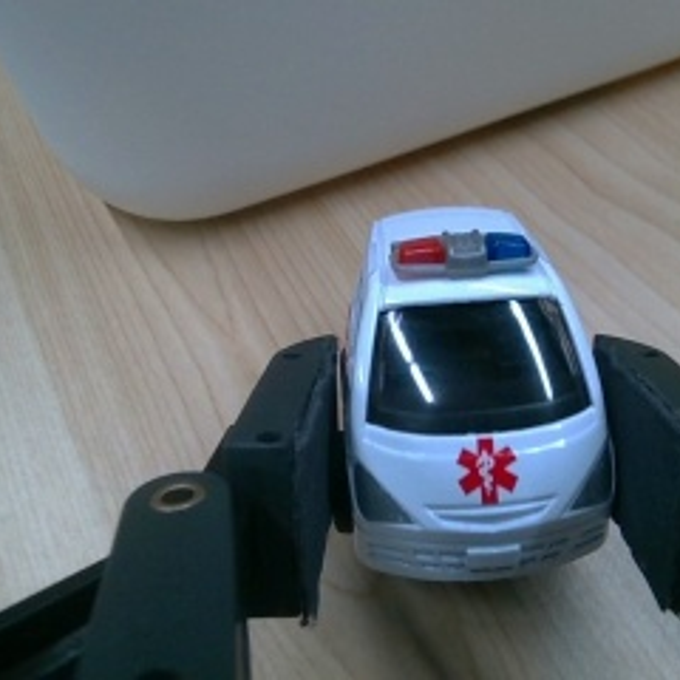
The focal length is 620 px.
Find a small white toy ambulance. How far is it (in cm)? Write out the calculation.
Position in the image: (471, 369)
Endpoints: (345, 404), (596, 381)
Span in the image = √((596 - 345)² + (404 - 381)²) = 252 px
Real span ≈ 3.4 cm
Distance from the camera = focal length · real span / span in the image = 620 · 3.4 / 252 = 8.4 cm
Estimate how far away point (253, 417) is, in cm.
7.7
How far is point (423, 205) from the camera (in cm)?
16.9
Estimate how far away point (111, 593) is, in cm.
5.4
